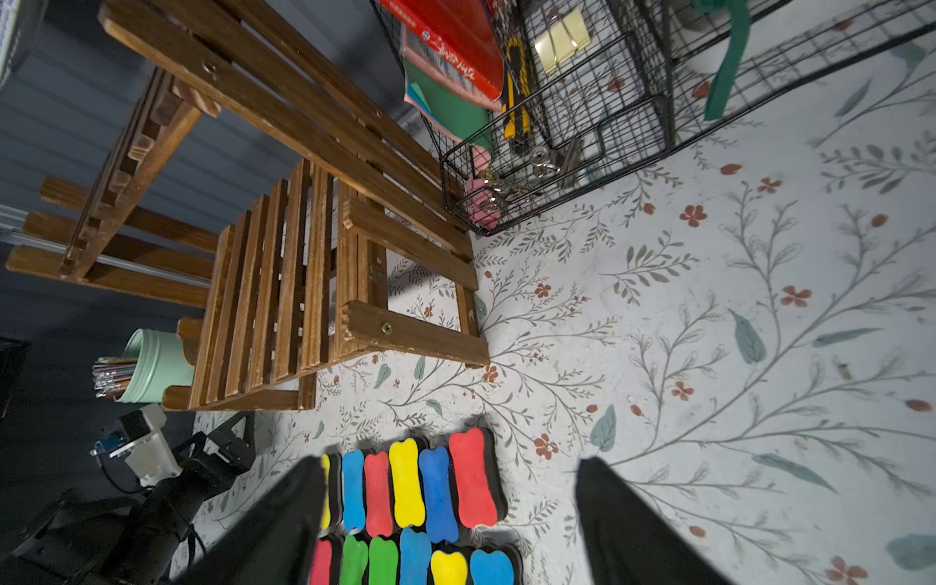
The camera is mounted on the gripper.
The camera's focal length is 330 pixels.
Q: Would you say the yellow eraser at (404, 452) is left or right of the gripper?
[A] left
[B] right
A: A
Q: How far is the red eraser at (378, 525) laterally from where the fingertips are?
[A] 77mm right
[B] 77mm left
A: B
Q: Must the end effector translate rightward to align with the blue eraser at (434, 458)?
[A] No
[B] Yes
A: A
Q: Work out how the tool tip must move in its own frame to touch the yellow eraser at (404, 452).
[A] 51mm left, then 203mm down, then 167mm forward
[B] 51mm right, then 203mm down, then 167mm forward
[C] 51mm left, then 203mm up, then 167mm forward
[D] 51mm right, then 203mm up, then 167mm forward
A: A
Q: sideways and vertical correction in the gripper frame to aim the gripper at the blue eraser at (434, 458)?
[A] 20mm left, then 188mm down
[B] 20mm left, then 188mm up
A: A
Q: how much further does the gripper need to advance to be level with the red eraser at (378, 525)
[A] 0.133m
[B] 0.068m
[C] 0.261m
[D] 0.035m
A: A
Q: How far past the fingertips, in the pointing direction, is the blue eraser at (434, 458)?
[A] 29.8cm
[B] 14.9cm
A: B
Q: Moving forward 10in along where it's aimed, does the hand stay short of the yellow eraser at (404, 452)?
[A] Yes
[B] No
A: B
